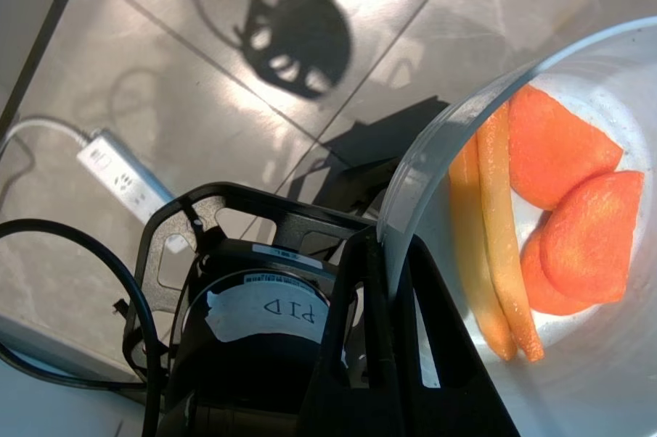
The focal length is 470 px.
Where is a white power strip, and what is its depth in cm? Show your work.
Pixel: (125, 176)
Endpoints: (109, 191), (139, 161)
Apparent size = sqrt((139 - 109)^2 + (191 - 161)^2) = 42 px
Physical size: about 6.6 cm
Depth = focal length * physical size / apparent size = 470 * 6.6 / 42 = 73.9 cm
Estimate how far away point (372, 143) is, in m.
0.755
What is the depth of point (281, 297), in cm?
24.6
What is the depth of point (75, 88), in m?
0.679
